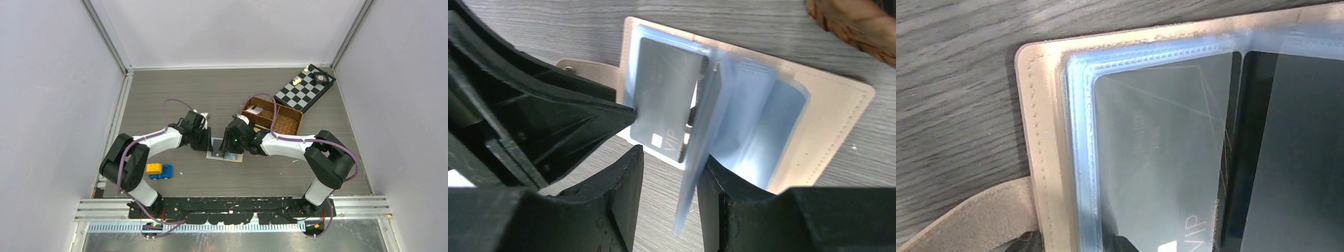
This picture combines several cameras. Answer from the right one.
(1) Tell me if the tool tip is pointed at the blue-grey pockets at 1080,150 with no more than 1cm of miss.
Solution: no
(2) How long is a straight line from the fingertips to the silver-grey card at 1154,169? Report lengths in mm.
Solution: 39mm
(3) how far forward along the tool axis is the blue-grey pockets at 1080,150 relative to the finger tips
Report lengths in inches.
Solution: 0.5in
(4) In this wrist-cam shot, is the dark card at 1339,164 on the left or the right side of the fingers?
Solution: right
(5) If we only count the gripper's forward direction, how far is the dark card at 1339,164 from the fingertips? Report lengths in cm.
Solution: 0.8cm
